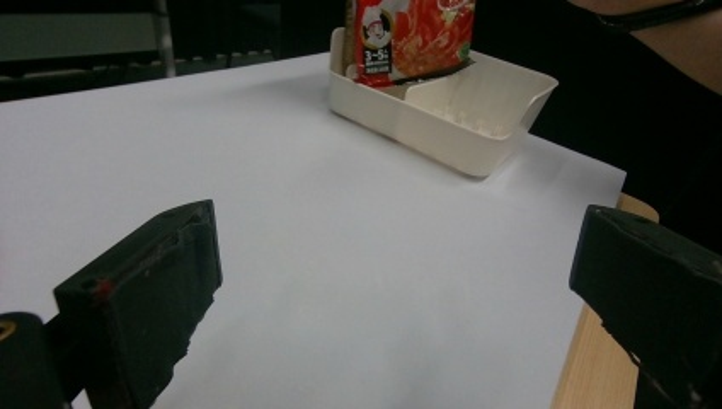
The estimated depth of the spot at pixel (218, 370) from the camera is 183 millimetres.
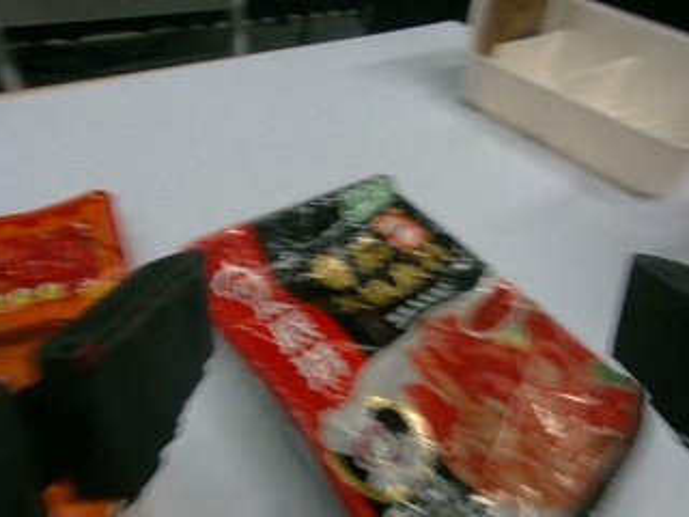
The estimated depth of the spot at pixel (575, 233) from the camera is 325 millimetres.
